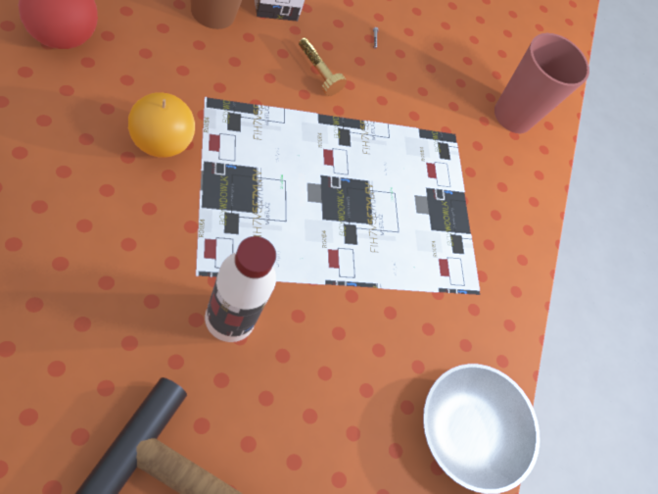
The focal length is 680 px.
which nearer the bowl located at [481, 428] vs the cup located at [537, 86]: The bowl.
measured depth of the bottle located at [242, 289]: 527 millimeters.
camera-to-point at [465, 191] distance: 774 millimeters.
the point at [183, 309] compared to the point at [224, 41], nearer: The point at [183, 309].
